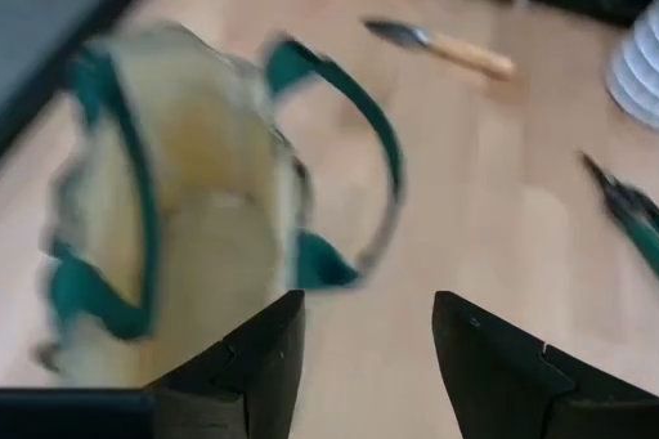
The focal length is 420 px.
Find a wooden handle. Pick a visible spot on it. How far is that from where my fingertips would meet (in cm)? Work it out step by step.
Where the fingertips would meet: at (368, 308), depth ~ 11.0 cm
Wooden handle: at (452, 49), depth ~ 45.5 cm
Forward = object depth - fingertip depth = 45.5 - 11.0 = 34.5 cm
Right of the fingertips ~ 12.5 cm
Down from the fingertips ~ -22.4 cm
Total distance = sqrt(forward**2 + right**2 + down**2) = sqrt(34.5**2 + 12.5**2 + (-22.4)**2) = 43.0 cm
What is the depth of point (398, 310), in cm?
31.6
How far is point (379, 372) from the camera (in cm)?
29.3
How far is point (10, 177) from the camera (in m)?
0.33
